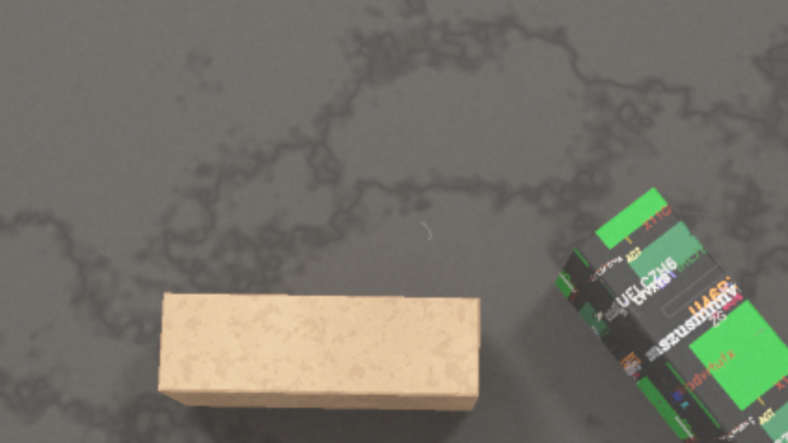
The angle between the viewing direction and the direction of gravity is 14°.
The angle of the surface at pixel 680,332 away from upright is 90°.
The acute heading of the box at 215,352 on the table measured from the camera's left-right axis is 1°.
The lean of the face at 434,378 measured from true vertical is 90°.
